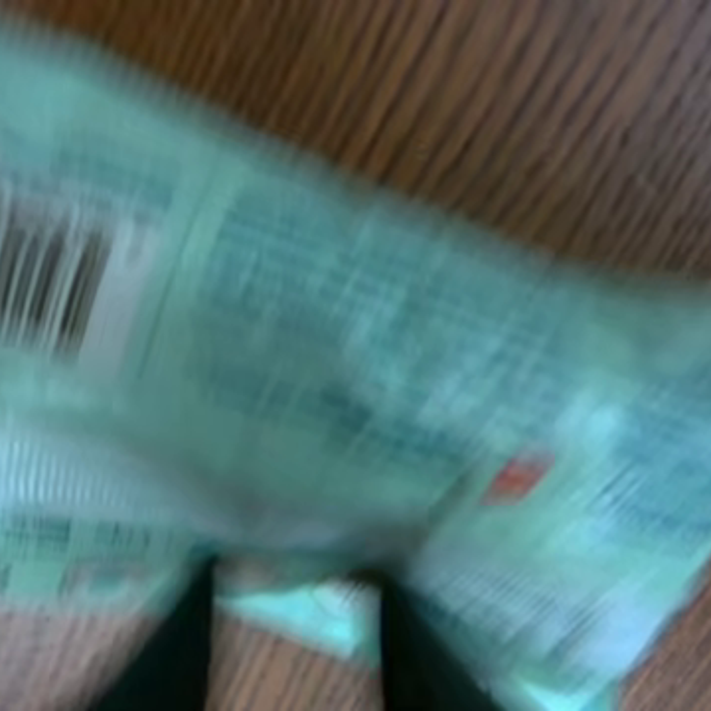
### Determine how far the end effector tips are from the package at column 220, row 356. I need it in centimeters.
About 3.7 centimeters

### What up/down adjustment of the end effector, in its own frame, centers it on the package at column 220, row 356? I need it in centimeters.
Up by 2.8 centimeters

